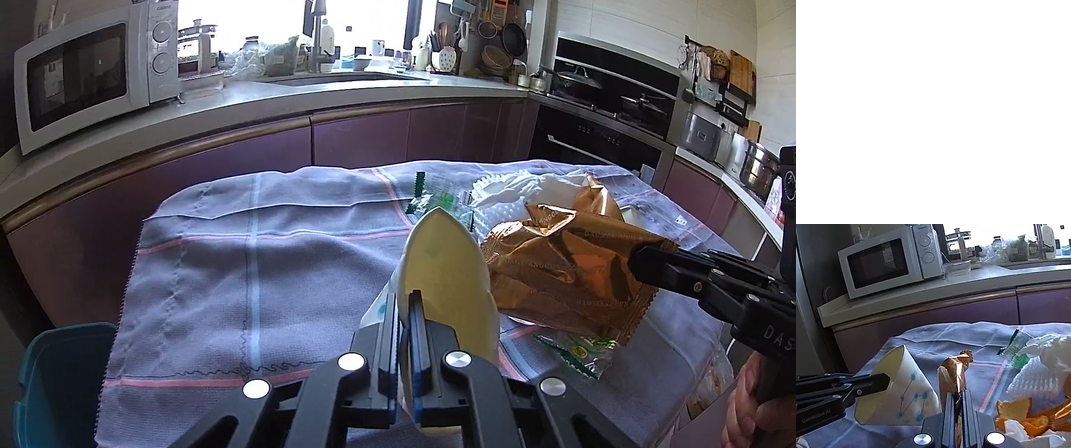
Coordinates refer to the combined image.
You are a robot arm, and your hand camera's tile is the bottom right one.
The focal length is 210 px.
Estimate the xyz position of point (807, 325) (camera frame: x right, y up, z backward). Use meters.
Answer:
(-0.494, 0.045, -0.716)

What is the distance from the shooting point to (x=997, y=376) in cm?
30.9

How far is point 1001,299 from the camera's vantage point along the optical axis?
698 millimetres

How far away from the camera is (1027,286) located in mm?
677

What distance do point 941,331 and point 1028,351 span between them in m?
0.27

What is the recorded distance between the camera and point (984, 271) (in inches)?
34.49

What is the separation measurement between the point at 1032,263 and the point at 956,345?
91.3cm

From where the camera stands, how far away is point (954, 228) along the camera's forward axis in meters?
1.25

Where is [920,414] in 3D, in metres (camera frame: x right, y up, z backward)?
(-0.014, -0.081, -0.208)

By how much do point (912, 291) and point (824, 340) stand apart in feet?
1.42

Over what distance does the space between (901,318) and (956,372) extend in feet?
2.08

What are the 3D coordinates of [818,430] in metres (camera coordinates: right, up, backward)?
(-0.189, -0.146, -0.275)

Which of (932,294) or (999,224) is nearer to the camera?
(932,294)

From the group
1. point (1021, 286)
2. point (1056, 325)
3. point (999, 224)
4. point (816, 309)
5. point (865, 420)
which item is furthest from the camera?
point (999, 224)

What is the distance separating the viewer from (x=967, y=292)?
70.2 centimetres

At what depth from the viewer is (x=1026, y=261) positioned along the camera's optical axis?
3.517ft

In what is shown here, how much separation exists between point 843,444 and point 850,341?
24.42 inches

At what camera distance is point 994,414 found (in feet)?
0.78

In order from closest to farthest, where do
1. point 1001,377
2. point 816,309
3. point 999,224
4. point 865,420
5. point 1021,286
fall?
point 865,420
point 1001,377
point 1021,286
point 816,309
point 999,224

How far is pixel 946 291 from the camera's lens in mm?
707

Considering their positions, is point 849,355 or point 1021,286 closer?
point 1021,286

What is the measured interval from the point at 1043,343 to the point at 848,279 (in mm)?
939

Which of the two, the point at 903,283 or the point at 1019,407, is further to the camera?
the point at 903,283
